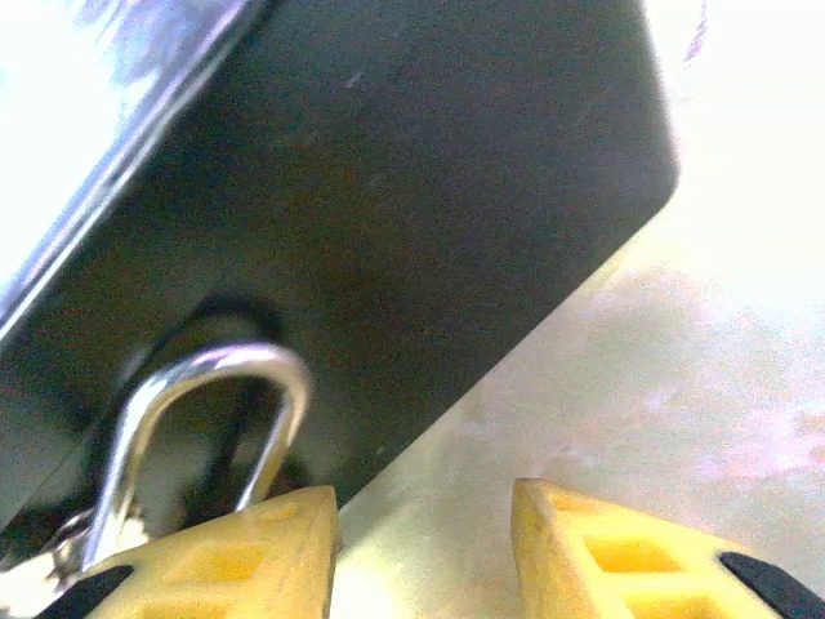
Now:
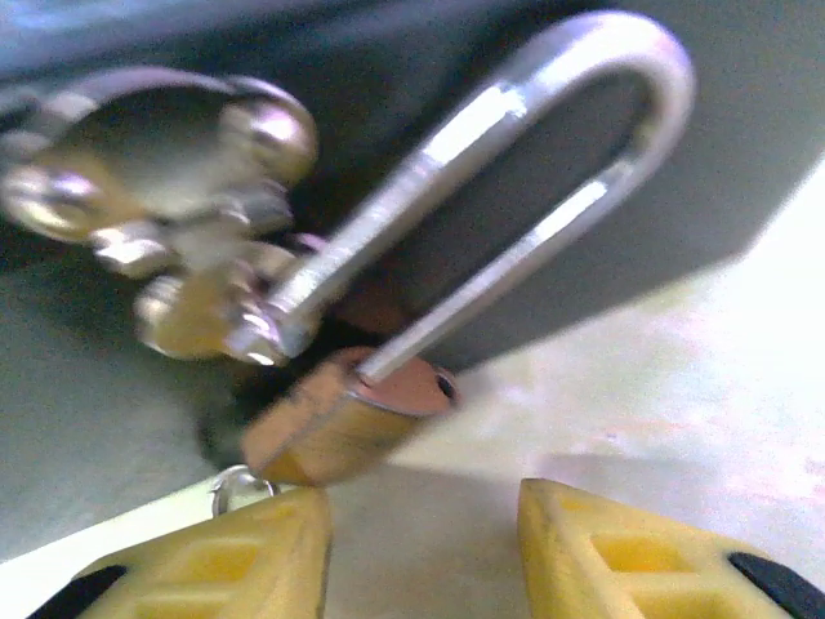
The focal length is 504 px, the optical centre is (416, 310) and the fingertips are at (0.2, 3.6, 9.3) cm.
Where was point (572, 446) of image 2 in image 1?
[531, 467]
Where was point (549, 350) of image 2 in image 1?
[496, 374]
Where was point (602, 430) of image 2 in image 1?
[557, 443]
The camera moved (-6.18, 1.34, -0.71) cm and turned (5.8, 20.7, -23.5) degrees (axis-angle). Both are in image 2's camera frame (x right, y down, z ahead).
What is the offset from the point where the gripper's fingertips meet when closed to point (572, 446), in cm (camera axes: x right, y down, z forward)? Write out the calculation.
Match in image 1: (531, 467)
Lens distortion: small
Corrected for the turn = (531, 467) rotated by (-5.8, -20.7, 23.5) degrees = (266, 522)
Shift in x = 266 - 572 = -306 px
Pixels from centre = 266 - 416 = -150 px
Depth = (focal length * move right - pixels from centre * move ahead) / shift = (504 * (-6.18) - (-150) * (-0.71)) / (-306) = (-3114.72 - 106.5) / (-306) = -3221.22 / (-306) = 10.5 cm
Right of the camera = (x - centre x) * depth / focal length = (572 - 416) * 10.5 / 504 = 3.2 cm
Down from the camera = (y - centre y) * depth / focal length = (446 - 310) * 10.5 / 504 = 2.8 cm
Offset = (right, down, depth) - fingertips = (3.2, 2.8, 10.5) - (0.2, 3.6, 9.3) = (3.0, -0.8, 1.2) cm
Would closing now pinch that exact spot? maybe
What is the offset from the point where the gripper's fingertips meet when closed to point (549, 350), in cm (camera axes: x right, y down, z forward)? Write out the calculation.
Match in image 1: (496, 374)
Lens distortion: small
Corrected for the turn = (496, 374) rotated by (-5.8, -20.7, 23.5) degrees = (272, 417)
Shift in x = 272 - 549 = -277 px
Pixels from centre = 272 - 416 = -144 px
Depth = (focal length * move right - pixels from centre * move ahead) / shift = (504 * (-6.18) - (-144) * (-0.71)) / (-277) = (-3114.72 - 102.24) / (-277) = -3216.96 / (-277) = 11.6 cm
Right of the camera = (x - centre x) * depth / focal length = (549 - 416) * 11.6 / 504 = 3.1 cm
Down from the camera = (y - centre y) * depth / focal length = (350 - 310) * 11.6 / 504 = 0.9 cm
Offset = (right, down, depth) - fingertips = (3.1, 0.9, 11.6) - (0.2, 3.6, 9.3) = (2.9, -2.7, 2.3) cm
Would closing now pinch that exact spot? no
